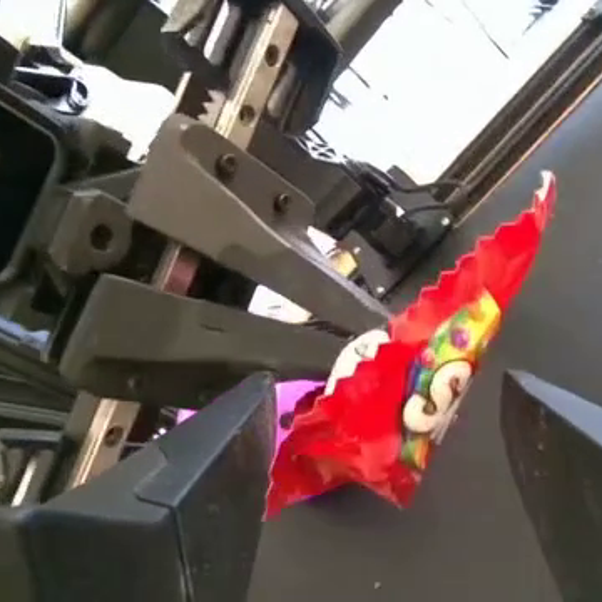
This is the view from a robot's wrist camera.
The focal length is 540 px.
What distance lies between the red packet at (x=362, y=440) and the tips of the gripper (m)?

0.012

